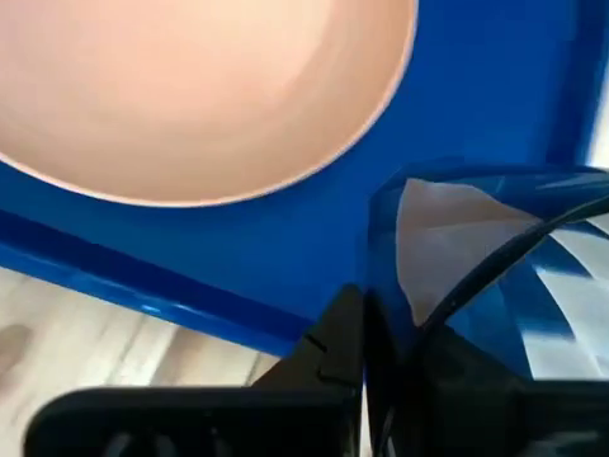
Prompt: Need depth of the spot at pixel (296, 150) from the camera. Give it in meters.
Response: 0.207 m

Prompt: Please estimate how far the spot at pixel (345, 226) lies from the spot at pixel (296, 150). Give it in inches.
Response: 2.1 in

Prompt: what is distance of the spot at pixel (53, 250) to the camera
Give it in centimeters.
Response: 18.8 cm

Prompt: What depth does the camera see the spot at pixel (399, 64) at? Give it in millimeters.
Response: 206 mm

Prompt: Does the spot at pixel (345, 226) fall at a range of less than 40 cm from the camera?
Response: yes

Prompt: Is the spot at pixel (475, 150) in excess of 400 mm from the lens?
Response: no

